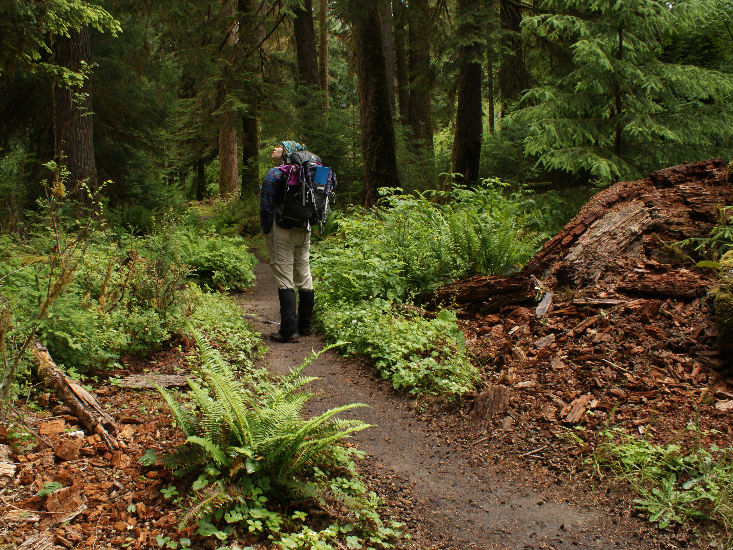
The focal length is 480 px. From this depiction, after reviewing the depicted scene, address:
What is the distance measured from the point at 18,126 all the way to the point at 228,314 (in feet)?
28.8

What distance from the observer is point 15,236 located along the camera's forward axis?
20.7ft

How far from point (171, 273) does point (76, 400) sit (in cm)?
238

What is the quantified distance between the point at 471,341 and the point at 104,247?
16.8 ft

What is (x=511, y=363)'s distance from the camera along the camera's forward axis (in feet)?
14.7

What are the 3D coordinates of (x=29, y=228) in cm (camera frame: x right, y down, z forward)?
(-557, -77, 779)

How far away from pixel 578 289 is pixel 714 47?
7.69 metres

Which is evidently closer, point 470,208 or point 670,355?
point 670,355

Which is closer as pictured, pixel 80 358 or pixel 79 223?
pixel 80 358

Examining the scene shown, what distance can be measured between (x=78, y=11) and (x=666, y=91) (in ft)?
25.0

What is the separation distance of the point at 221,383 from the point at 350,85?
2137 cm

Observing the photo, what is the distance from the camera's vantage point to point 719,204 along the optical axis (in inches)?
202

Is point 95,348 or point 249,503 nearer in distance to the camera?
point 249,503

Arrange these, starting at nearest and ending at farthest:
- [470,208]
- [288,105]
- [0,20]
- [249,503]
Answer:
1. [249,503]
2. [0,20]
3. [470,208]
4. [288,105]

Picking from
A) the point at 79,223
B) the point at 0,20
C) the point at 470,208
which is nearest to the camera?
the point at 0,20

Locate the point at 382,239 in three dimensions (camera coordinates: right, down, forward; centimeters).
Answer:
(25, -56, 758)

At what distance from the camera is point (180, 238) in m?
8.81

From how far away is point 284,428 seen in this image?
2.93m

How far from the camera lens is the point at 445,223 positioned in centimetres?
707

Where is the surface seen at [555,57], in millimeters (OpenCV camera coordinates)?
(4604, -5319, 11829)

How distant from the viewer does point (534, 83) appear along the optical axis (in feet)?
42.7

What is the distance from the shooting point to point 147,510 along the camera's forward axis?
2542 millimetres

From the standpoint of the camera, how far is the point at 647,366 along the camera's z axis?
386cm
